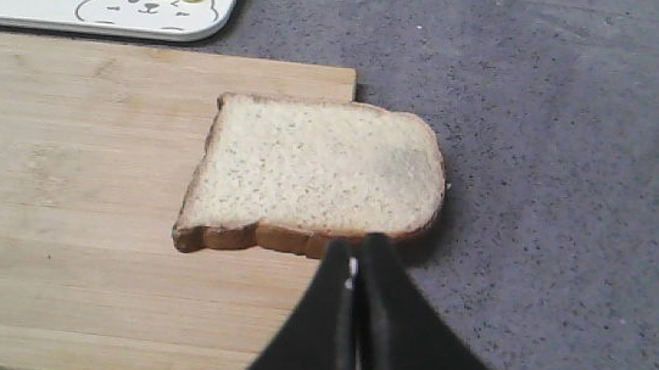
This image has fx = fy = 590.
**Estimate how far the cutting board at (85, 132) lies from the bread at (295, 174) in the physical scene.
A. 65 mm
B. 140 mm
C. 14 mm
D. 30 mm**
B. 140 mm

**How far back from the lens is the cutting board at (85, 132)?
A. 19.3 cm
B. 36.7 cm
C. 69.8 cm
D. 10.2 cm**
B. 36.7 cm

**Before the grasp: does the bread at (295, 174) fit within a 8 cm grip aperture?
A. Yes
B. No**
B. No

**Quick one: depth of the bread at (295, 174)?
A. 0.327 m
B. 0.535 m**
A. 0.327 m

